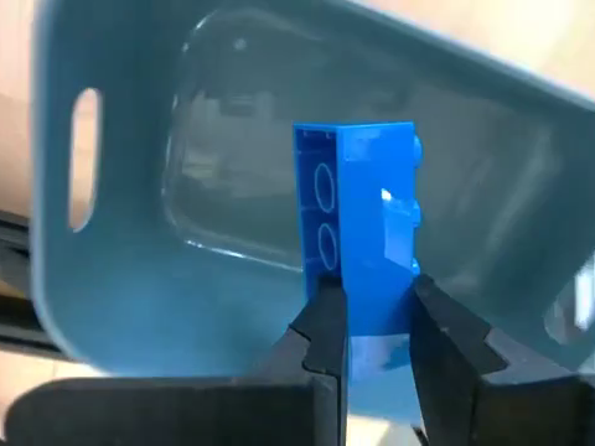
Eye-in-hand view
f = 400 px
Please say whether the blue block at (357, 160) appears left or right of the teal bin at (558, 175) in the photo.
a: left
b: right
Answer: a: left
quick depth q: does the teal bin at (558, 175) need to go farther from the cam or closer to the cam to get to the blue block at (357, 160)?
a: closer
b: farther
Answer: a: closer
